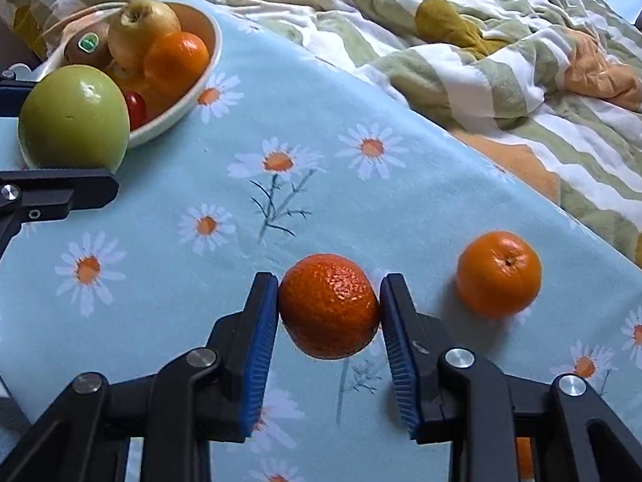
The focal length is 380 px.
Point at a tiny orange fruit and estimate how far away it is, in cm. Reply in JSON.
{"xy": [330, 310], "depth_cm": 10.9}
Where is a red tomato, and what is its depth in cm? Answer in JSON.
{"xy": [143, 110], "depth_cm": 28.8}
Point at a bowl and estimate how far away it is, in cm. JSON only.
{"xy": [194, 20], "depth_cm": 33.8}
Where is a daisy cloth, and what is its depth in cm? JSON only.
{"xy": [292, 158], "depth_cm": 29.5}
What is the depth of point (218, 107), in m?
0.319
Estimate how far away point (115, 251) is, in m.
0.250
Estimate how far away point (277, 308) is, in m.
0.119
